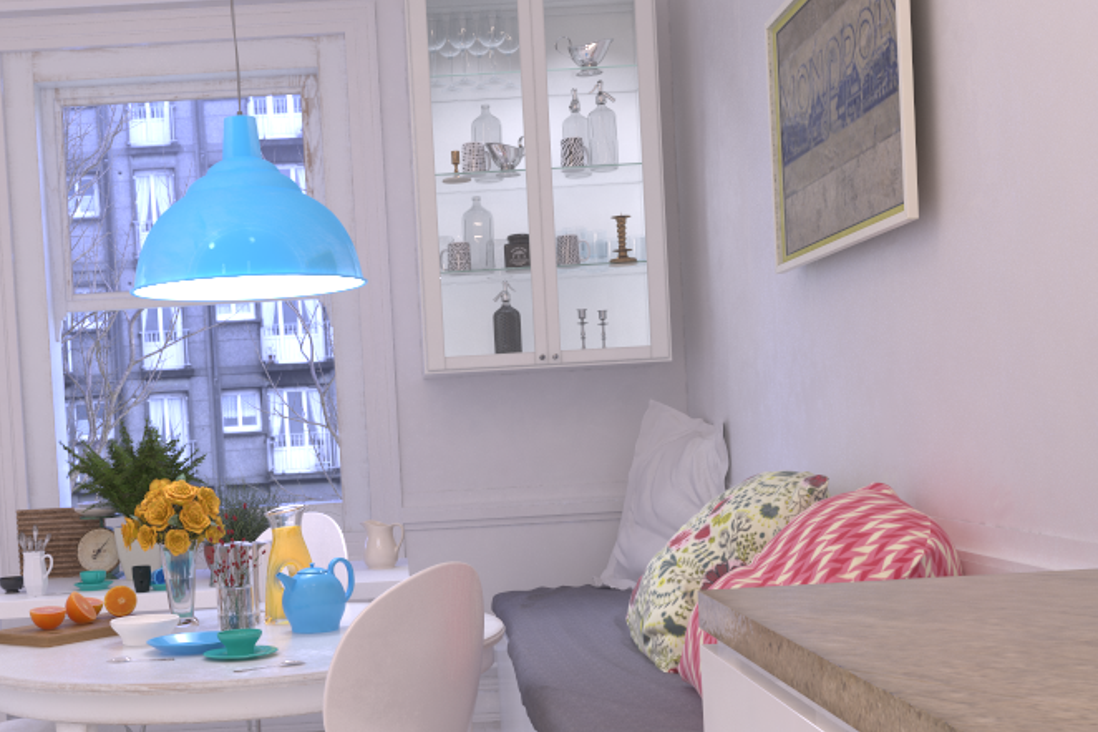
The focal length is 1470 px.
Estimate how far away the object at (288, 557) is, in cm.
337.0
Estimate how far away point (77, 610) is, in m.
3.343
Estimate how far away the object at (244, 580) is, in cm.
339.7
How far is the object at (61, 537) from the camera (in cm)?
499.0
